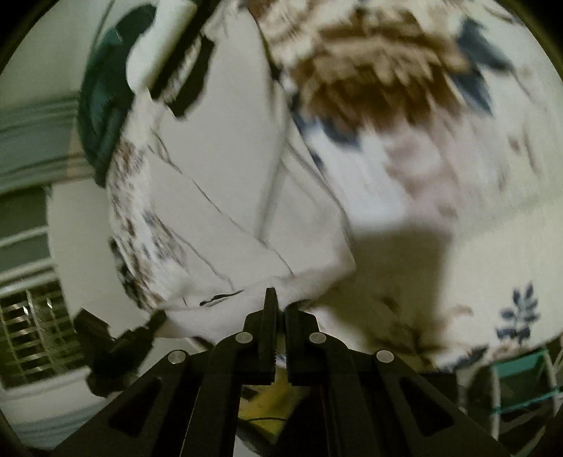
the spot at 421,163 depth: 12.7 cm
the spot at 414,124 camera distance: 11.9 cm
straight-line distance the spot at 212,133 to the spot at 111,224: 125.4 cm
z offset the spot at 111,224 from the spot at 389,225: 88.8 cm
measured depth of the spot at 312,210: 19.8 cm
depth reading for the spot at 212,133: 26.0 cm
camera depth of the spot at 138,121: 49.1 cm
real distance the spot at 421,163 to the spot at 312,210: 10.6 cm
